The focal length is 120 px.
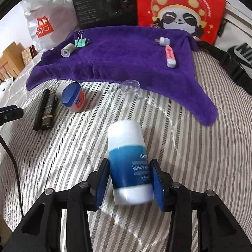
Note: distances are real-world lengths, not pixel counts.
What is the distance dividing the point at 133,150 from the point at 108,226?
91 millimetres

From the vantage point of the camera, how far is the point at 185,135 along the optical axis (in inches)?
5.22

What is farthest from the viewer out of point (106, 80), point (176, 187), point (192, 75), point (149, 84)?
point (106, 80)

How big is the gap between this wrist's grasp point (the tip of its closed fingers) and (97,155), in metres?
0.04

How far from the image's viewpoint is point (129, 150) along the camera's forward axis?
96mm

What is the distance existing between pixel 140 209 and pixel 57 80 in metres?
0.27

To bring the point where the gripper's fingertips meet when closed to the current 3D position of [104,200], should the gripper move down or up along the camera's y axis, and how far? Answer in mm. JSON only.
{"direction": "down", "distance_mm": 34}

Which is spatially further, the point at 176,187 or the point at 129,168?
the point at 129,168

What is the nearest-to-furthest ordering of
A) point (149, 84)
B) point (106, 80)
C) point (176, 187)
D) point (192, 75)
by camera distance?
point (176, 187) < point (192, 75) < point (149, 84) < point (106, 80)

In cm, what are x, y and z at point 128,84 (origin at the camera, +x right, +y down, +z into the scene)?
(0.3, -6.0, 16.7)

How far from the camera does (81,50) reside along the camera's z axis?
25.5cm

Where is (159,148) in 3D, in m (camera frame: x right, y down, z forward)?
(0.038, 0.025, 0.129)

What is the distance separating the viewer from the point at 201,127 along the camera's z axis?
0.13m

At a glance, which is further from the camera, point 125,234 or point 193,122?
point 193,122

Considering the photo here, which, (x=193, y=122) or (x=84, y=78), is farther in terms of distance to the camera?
(x=84, y=78)

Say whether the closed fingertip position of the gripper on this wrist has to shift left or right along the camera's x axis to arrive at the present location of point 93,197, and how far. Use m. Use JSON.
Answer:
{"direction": "left", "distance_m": 0.026}

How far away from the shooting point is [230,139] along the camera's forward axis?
0.398 ft

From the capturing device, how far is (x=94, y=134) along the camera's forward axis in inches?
5.73

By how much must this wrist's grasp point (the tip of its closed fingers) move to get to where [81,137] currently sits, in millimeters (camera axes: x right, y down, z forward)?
(-62, -29, 18)

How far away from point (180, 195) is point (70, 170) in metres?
0.12

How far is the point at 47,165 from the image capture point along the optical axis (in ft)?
0.43

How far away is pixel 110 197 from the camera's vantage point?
4.30 inches

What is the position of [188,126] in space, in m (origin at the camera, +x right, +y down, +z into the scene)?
(0.079, 0.001, 0.137)

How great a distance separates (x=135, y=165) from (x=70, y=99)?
0.365 feet

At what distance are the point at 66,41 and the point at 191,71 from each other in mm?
341

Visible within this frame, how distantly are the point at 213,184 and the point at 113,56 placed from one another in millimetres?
273

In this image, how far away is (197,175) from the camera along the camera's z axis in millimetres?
110
